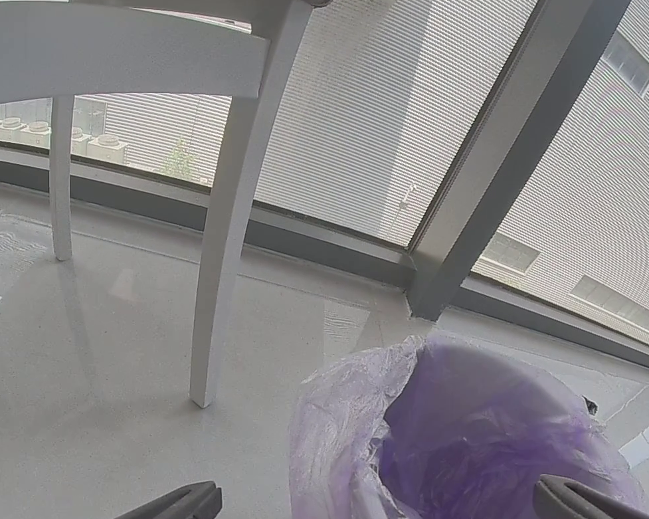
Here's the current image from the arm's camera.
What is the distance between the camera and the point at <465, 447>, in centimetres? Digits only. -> 25.5
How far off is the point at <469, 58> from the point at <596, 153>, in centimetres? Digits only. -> 38.5
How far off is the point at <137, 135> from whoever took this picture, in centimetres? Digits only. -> 66.6
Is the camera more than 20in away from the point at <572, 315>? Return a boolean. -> true
